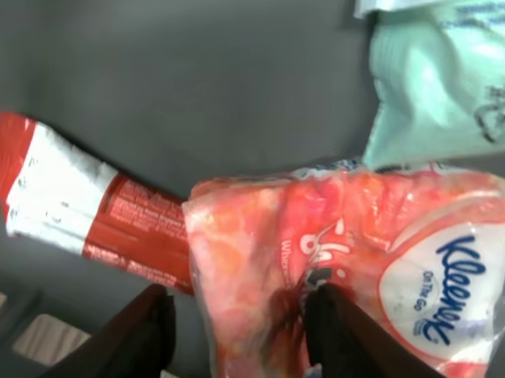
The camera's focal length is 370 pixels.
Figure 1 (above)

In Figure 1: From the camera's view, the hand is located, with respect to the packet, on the left.
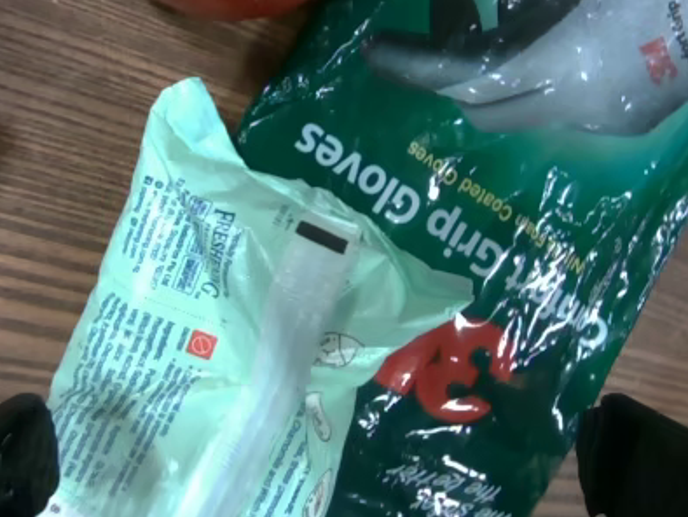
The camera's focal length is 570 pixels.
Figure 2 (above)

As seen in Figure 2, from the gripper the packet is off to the right.
